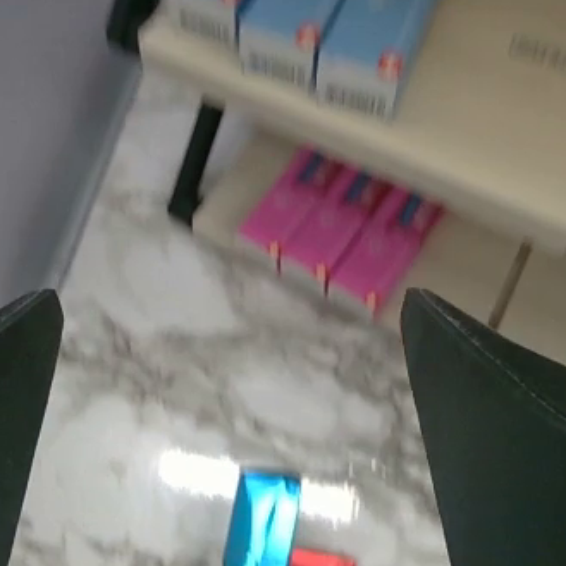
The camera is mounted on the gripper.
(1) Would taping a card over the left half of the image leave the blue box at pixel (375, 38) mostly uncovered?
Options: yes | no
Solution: yes
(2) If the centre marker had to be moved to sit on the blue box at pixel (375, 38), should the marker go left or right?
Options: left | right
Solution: right
